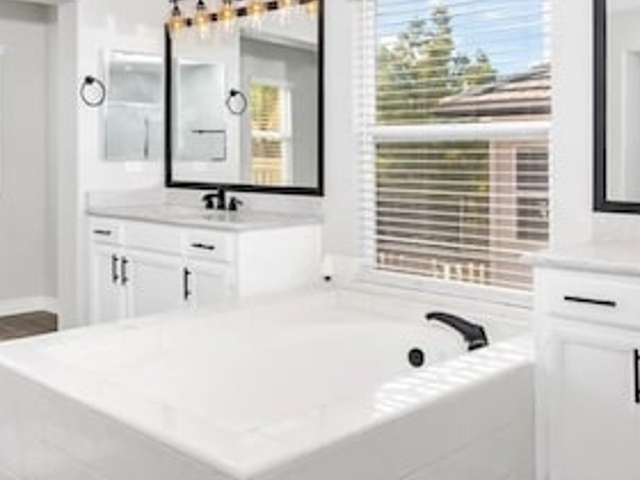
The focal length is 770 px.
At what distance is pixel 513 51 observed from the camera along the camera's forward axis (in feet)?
10.5

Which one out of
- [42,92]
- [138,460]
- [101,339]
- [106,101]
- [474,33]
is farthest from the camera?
[42,92]

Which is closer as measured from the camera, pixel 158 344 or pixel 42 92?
pixel 158 344

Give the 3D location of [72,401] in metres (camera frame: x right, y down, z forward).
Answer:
(-0.68, 0.43, 2.14)

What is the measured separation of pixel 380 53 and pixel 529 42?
32.1 inches

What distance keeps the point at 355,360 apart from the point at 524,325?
2.31ft

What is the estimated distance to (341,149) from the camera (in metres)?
3.89

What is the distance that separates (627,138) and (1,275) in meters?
4.68

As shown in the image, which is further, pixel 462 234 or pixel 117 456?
pixel 462 234

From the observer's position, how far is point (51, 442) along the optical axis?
2.24 m

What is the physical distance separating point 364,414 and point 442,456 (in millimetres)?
339

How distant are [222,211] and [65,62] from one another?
1.41 meters

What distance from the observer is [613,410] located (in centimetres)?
241

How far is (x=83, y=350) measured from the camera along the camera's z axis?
2.68 m

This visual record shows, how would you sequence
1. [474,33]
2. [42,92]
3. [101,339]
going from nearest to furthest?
[101,339] < [474,33] < [42,92]

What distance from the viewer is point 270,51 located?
13.8 feet

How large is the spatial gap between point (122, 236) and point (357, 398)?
254 cm

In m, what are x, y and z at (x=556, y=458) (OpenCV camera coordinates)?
(0.76, 0.69, 2.56)

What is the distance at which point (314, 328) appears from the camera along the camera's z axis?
130 inches

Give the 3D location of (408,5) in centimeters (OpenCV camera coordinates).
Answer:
(41, -111, 358)

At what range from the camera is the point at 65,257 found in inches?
190

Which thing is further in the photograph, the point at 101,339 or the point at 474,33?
the point at 474,33

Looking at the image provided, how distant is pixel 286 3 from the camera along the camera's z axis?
157 inches
